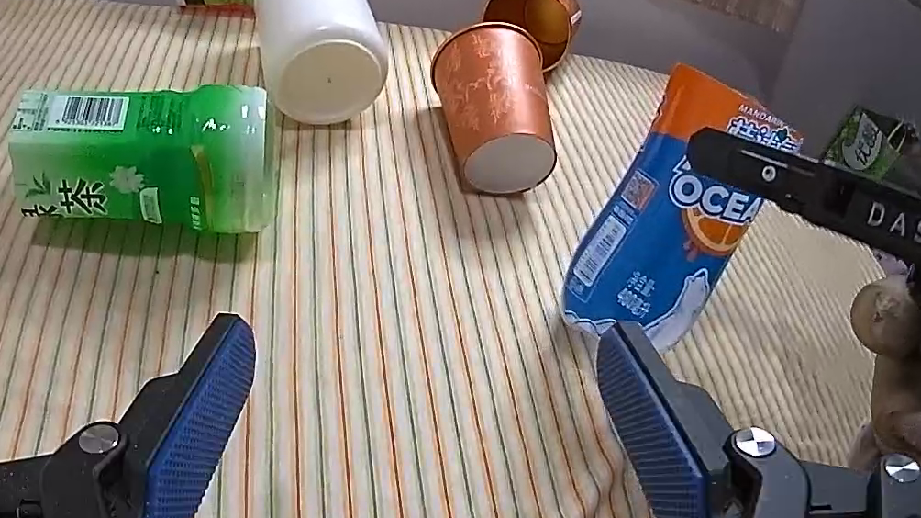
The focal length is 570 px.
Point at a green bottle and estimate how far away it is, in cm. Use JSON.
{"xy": [191, 160], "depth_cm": 20.9}
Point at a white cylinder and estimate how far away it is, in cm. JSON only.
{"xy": [324, 52], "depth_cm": 28.6}
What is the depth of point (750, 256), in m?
0.34
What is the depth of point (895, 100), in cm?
70.0
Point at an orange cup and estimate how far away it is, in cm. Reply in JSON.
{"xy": [487, 77], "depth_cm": 30.7}
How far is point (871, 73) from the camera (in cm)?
64.6
